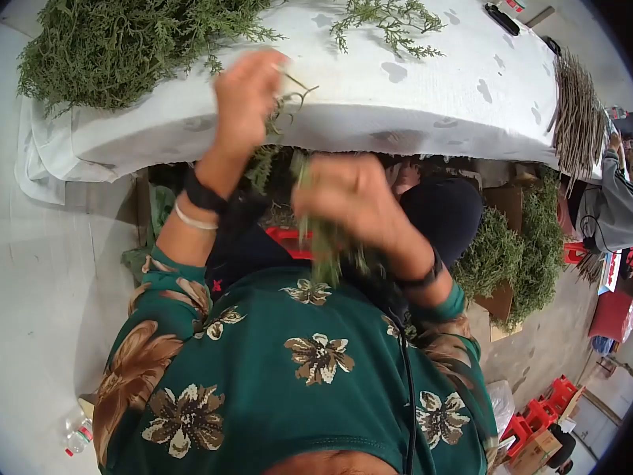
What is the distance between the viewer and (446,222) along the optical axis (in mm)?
372

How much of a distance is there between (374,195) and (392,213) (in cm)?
2.7

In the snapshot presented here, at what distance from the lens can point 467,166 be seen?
3.784 feet

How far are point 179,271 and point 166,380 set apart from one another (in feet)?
0.508

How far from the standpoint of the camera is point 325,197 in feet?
0.604

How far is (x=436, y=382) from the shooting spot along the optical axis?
0.193 metres

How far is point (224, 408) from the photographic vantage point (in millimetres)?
141

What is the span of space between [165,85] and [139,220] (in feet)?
3.345

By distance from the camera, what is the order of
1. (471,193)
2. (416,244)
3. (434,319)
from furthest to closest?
(471,193) → (434,319) → (416,244)

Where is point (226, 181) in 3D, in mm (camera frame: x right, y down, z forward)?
(-99, -62, 251)

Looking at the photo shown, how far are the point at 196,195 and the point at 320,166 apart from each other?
0.150 m

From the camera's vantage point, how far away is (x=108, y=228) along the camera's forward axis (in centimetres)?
78.8

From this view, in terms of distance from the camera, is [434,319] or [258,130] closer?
[258,130]

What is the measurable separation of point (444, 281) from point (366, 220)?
0.169 m

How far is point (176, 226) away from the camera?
26.4 cm

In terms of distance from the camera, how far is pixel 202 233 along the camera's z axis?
0.279m

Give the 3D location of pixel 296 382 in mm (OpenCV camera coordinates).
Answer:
(-15, 120, 176)

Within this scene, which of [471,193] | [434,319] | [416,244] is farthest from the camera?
[471,193]

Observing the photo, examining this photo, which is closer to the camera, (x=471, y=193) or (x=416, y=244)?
(x=416, y=244)

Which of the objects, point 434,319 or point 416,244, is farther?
point 434,319

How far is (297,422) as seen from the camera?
13.7 cm

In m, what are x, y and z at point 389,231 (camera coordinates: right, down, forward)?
(0.064, -0.005, 0.204)

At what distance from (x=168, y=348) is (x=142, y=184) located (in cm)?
118.5
